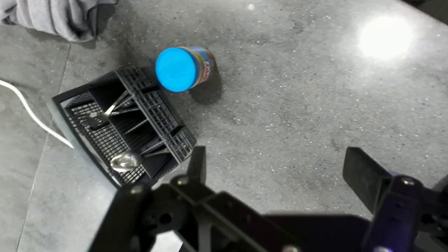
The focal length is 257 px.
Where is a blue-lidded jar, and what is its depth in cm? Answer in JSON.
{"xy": [176, 69], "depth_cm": 42.1}
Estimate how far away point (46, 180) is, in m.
0.73
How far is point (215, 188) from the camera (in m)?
0.63
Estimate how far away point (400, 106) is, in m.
0.49
